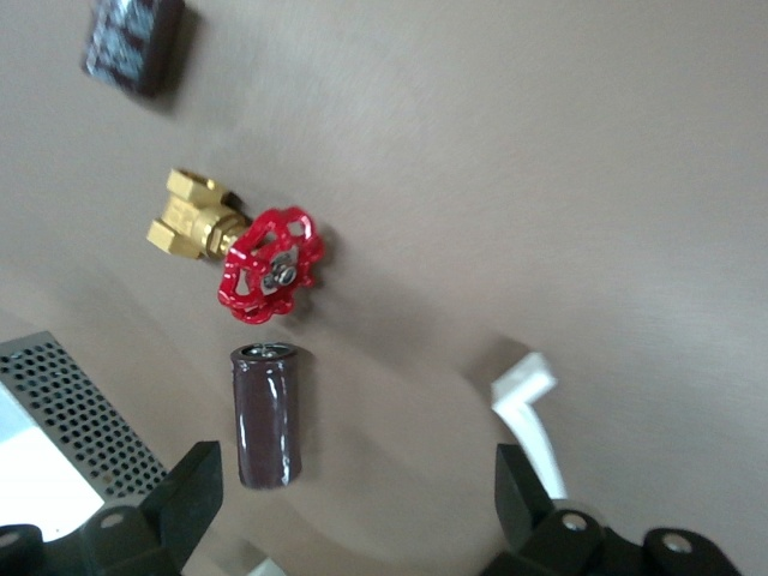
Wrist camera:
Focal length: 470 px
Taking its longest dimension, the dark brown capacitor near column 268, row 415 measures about 6.6 centimeters.
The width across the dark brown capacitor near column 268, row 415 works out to 2.8 centimeters.
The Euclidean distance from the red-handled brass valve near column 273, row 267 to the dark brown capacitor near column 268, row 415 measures 7.1 centimeters.
